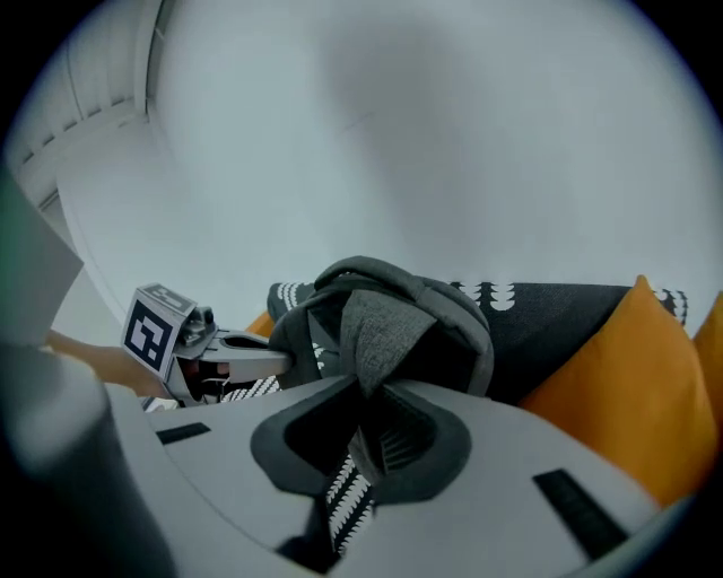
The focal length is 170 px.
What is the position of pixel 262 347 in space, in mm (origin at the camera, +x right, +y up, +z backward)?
(-129, -74, -194)

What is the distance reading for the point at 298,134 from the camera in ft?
0.961

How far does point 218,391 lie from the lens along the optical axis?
14.9cm

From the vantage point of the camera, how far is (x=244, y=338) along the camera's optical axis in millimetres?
191

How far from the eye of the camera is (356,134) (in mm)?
257

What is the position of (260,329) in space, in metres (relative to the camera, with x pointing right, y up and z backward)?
(-0.560, -0.218, -0.835)

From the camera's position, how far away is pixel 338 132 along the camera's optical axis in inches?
10.40

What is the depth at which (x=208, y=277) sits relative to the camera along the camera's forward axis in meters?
1.068

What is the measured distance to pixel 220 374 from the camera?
140 millimetres

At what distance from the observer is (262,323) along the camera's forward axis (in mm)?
846

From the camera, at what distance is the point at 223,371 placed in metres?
0.140

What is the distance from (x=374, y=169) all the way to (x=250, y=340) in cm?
35.1

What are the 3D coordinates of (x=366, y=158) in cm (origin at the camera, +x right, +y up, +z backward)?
(0.6, 24.9, -27.8)
